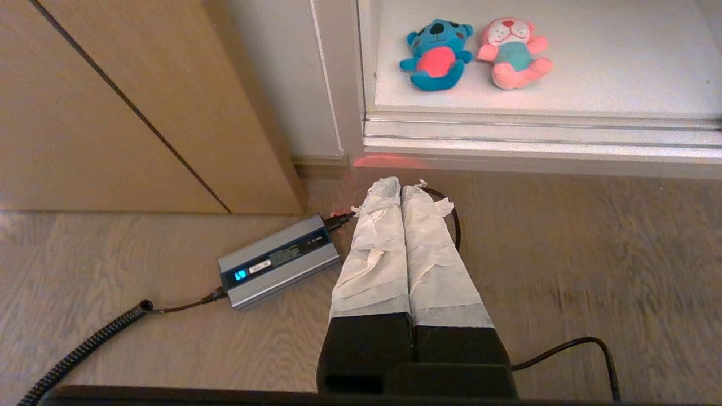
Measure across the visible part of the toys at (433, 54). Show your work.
Real size ≈ 13.2 cm
Opposite edges: (411, 51), (469, 61)
Apparent size = √((469 − 411)² + (61 − 51)²) = 59 px
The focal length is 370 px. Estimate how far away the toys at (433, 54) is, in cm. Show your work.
Distance = focal length × real size ÷ apparent size = 370 × 13.2 ÷ 59 = 82.8 cm
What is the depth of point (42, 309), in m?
0.761
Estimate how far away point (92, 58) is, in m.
0.413
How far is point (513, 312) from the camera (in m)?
0.703
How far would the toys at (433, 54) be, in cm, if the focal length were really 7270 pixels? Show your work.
Distance = focal length × real size ÷ apparent size = 7270 × 13.2 ÷ 59 = 1626.5 cm
